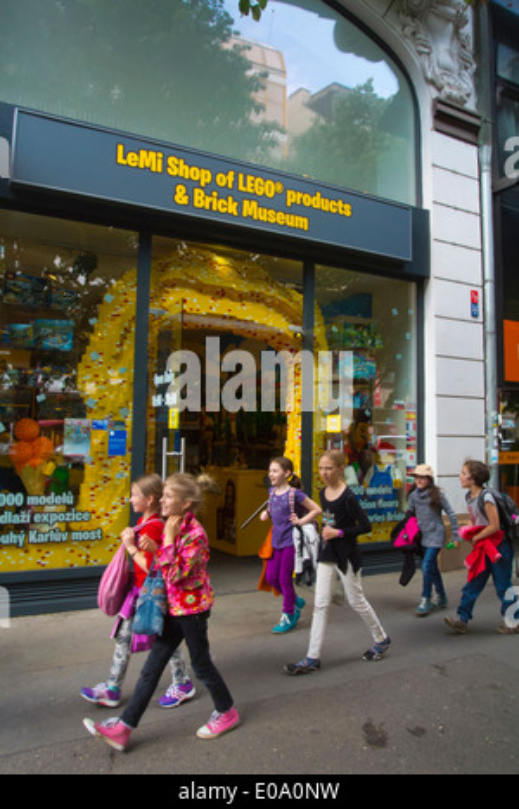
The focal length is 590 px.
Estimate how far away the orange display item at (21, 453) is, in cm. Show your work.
Edge pixels: (21, 440), (21, 465)
Actual span ~ 23.4 cm
Span in the image = 465 - 440 = 25 px
Depth = focal length * actual span / span in the image = 590 * 23.4 / 25 = 552.2 cm
